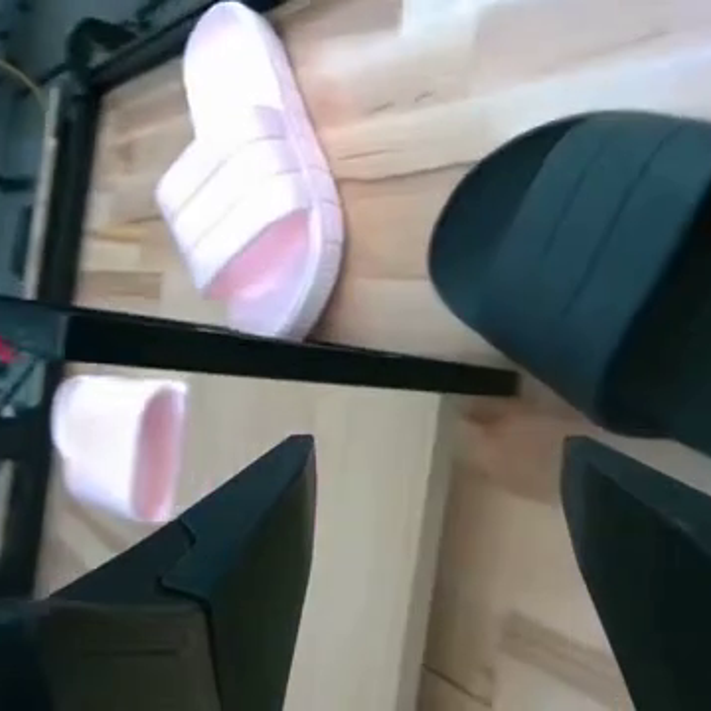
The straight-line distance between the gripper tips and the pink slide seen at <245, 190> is 0.27 metres.
